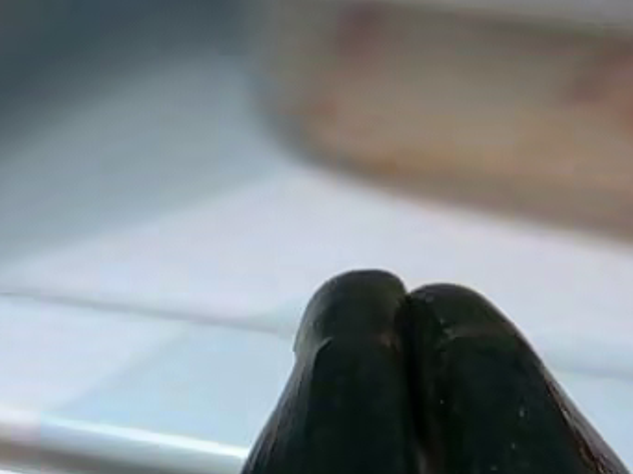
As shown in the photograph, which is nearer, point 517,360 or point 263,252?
point 517,360

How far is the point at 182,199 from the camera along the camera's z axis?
0.483 feet

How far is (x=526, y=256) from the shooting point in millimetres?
135

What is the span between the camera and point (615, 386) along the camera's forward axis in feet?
0.372

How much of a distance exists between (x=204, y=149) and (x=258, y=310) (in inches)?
1.88

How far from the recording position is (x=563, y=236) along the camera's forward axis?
0.451 ft

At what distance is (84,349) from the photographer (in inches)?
4.69

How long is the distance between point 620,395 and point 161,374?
70 millimetres

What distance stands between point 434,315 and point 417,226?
0.061 meters

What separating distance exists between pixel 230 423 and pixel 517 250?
61 millimetres

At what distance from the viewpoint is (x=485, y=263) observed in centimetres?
13.4

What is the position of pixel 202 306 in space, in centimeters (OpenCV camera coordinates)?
(-1.9, 1.2, 12.6)

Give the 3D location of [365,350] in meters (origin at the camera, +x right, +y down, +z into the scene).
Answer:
(0.005, 0.011, 0.072)

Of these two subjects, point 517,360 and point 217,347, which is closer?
point 517,360

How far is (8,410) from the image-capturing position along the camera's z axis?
11.1 cm

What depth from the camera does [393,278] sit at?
10.6 centimetres

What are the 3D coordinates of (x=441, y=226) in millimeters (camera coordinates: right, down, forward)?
(24, -2, 141)

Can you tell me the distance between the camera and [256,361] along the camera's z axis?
0.117 m

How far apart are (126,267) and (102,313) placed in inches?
0.44

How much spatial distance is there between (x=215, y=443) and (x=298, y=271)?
37 millimetres

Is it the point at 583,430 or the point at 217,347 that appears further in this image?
the point at 217,347
